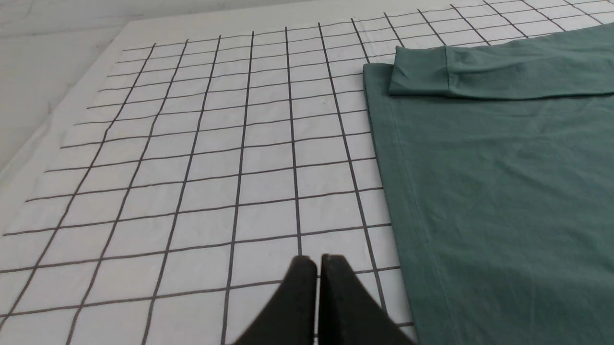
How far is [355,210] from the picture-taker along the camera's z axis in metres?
0.33

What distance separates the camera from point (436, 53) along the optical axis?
1.594ft

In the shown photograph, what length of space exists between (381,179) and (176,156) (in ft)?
0.62

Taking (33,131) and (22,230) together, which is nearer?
(22,230)

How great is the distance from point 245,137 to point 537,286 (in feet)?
0.89

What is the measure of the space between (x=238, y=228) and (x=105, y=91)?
305mm

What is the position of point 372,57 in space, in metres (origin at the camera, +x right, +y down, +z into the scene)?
(0.077, -0.147, 0.528)

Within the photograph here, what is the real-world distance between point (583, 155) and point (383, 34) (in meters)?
0.31

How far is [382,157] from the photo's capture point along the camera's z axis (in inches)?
14.81

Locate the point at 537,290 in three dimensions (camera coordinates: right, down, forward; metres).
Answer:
(0.139, 0.069, 0.266)

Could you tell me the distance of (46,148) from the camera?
434mm

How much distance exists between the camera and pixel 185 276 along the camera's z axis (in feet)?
0.96

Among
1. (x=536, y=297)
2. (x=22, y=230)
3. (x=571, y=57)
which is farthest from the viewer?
(x=571, y=57)

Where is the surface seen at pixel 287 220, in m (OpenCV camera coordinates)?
(-0.017, 0.032, 0.327)

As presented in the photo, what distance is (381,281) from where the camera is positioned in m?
0.28

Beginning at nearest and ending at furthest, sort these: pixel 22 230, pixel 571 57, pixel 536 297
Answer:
pixel 536 297 < pixel 22 230 < pixel 571 57

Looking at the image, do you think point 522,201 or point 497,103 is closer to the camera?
point 522,201

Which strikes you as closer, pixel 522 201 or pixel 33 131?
pixel 522 201

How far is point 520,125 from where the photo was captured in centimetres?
39.4

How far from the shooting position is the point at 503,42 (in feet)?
1.75

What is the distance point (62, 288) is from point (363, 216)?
0.703 feet

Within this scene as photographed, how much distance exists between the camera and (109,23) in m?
0.74

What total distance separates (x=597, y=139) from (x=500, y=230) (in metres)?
0.15
